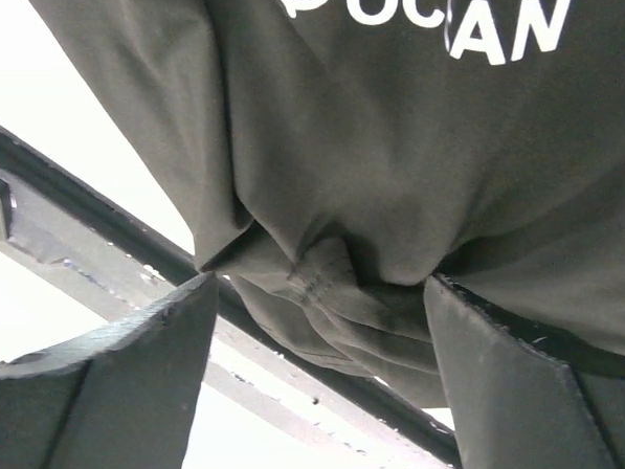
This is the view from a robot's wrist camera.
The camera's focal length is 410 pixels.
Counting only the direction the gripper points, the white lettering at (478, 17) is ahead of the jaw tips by 2.1 cm.
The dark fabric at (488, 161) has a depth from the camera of 11.7 cm.
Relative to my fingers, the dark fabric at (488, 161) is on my right.
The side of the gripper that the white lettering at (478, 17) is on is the right.
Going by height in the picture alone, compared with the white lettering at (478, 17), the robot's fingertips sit lower.
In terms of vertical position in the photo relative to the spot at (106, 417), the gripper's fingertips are further up.
